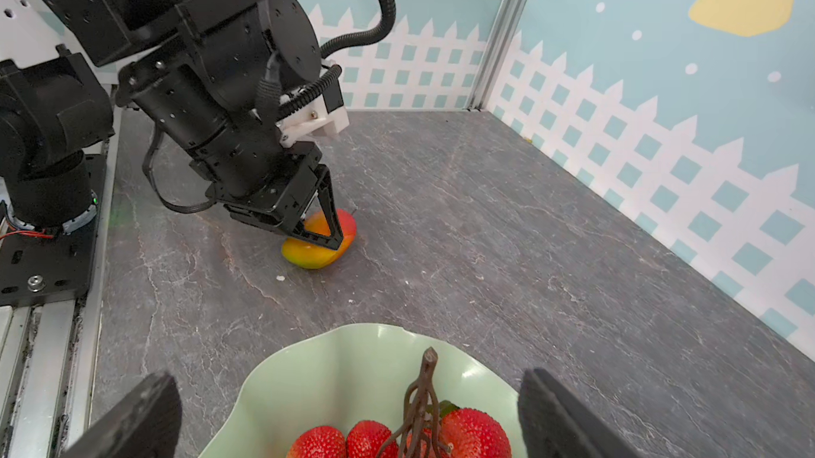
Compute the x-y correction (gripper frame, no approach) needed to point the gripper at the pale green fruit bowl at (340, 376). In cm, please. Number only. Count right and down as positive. [-0.3, 16.4]
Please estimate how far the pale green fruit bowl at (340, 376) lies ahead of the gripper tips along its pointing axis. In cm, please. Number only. 13.2
